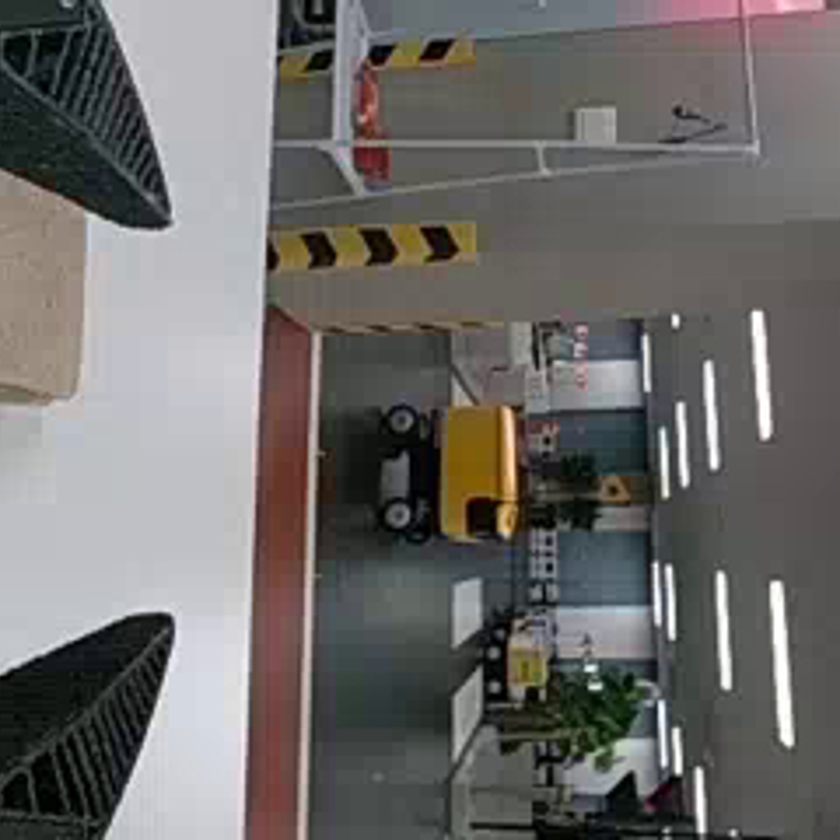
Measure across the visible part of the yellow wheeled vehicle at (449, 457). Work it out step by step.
Real size ≈ 69.8 cm
Edge pixels: (449, 411), (449, 537)
Size in pixels = 537 - 411 = 126 px
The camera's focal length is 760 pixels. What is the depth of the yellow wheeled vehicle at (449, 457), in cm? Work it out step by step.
Distance from the camera = focal length * real size / size in pixels = 760 * 69.8 / 126 = 421.0 cm
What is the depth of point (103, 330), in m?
0.429
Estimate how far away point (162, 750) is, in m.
0.481
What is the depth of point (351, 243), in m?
2.340
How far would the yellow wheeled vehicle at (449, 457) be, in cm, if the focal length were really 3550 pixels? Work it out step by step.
Distance from the camera = focal length * real size / size in pixels = 3550 * 69.8 / 126 = 1966.6 cm
